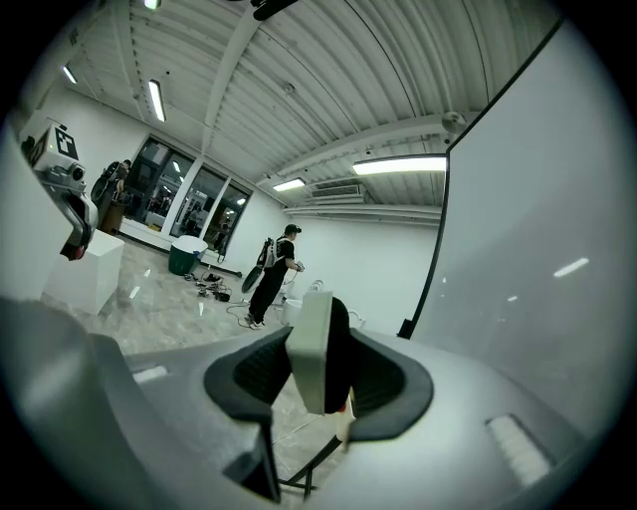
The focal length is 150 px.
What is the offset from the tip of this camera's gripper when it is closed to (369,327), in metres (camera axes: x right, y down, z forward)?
(0.867, 1.198, 2.265)

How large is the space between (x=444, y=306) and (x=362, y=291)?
259.1 centimetres

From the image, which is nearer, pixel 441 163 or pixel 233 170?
pixel 441 163

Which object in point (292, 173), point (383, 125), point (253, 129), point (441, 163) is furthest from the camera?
point (292, 173)

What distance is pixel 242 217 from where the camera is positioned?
4206mm

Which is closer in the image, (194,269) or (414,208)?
(414,208)

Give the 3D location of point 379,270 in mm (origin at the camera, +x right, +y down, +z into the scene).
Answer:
(1097, 292, 2635)

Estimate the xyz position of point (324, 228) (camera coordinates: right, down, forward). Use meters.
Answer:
(0.138, -0.685, 3.933)

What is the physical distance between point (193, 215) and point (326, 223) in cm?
374.2

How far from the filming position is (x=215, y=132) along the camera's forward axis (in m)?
2.273

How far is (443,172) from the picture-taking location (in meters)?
1.546

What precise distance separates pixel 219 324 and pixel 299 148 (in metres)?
3.020

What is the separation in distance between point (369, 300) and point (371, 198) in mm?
2009

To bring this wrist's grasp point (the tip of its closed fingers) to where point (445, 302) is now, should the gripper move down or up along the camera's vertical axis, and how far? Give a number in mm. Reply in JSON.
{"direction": "down", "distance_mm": 43}

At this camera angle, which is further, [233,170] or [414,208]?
[233,170]

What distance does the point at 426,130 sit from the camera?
3.299 feet

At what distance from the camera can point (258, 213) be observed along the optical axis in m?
4.490

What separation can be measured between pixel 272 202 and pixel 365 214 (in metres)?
3.108

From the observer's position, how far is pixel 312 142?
2.090m

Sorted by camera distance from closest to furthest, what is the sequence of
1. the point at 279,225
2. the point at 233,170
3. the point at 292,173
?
the point at 292,173, the point at 233,170, the point at 279,225

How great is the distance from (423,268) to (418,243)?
0.449 metres

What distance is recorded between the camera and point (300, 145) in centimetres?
223.5

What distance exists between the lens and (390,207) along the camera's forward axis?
7.824 ft

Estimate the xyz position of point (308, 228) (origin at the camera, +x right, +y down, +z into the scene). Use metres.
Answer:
(-0.345, -0.765, 4.387)

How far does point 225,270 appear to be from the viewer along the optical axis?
4101 millimetres

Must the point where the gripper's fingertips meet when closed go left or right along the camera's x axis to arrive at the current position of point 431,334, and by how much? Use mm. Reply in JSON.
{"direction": "right", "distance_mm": 233}

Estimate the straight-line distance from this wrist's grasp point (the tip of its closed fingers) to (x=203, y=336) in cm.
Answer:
196.6
